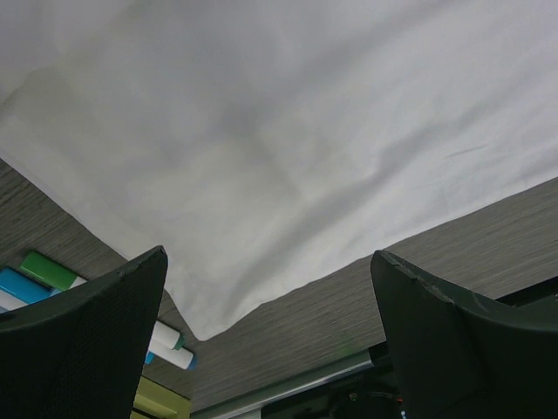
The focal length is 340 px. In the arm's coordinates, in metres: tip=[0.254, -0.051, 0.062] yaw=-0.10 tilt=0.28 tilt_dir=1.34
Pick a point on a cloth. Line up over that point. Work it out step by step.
Cloth: at (274, 140)
Where the gripper would land: (269, 192)
Offset right in the image ≈ 0.002 m
Offset up in the image ≈ 0.031 m
Image right, in the arm's axes = (cos(yaw), sin(yaw)) = (cos(-0.10), sin(-0.10)) = (0.995, -0.100)
Image up, in the arm's axes = (-sin(yaw), cos(yaw)) = (0.100, 0.995)
Move = offset right × image right + offset up × image up = 0.002 × (0.995, -0.100) + 0.031 × (0.100, 0.995) = (0.005, 0.031) m
Goal = tip + move = (0.254, -0.051) + (0.005, 0.031) = (0.259, -0.020) m
Length of the move = √(0.005² + 0.031²) = 0.031 m
Lined up already (within 0.02 m)? 0.031 ≥ 0.02, so no
